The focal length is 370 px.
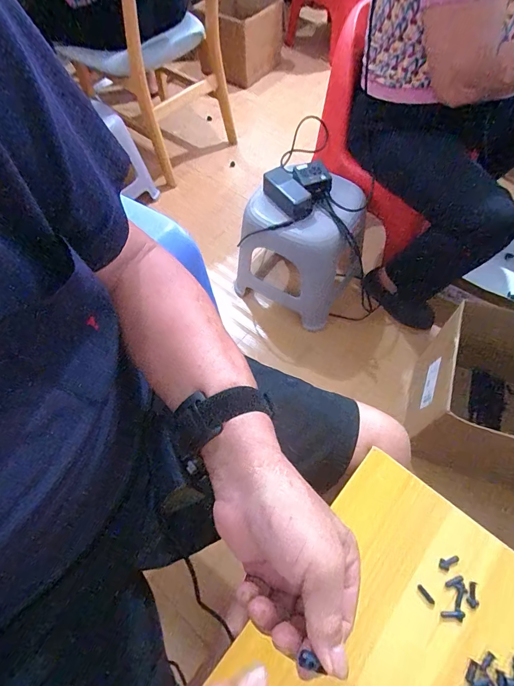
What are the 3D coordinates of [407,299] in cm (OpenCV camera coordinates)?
(44.2, -12.6, 108.7)

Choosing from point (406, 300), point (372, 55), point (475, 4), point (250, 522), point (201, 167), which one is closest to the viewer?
point (250, 522)

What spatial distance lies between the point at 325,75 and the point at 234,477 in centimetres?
207.8

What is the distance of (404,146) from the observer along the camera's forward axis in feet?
3.054

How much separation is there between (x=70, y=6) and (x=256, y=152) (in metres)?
0.863

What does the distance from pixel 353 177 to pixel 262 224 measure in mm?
319

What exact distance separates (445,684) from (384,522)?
125 millimetres

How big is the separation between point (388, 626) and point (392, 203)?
889 millimetres

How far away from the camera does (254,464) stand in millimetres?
239

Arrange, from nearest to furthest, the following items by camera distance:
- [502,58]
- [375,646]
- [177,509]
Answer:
[375,646]
[177,509]
[502,58]

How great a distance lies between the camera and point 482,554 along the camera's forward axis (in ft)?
1.157

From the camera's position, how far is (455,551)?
0.356 meters

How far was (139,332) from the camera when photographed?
300 mm

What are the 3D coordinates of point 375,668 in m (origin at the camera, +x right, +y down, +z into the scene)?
(0.099, 0.273, 0.311)

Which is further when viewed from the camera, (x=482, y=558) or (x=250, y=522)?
(x=482, y=558)

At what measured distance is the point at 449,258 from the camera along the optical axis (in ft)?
3.255

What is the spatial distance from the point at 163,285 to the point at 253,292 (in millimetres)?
836

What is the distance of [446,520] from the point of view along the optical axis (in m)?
0.369

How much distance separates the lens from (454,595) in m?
0.338

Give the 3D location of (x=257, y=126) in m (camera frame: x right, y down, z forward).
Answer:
(0.001, -1.071, 1.837)

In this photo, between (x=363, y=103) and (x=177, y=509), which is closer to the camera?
(x=177, y=509)

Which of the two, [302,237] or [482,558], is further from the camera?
[302,237]

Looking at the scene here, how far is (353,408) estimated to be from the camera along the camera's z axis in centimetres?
45.2
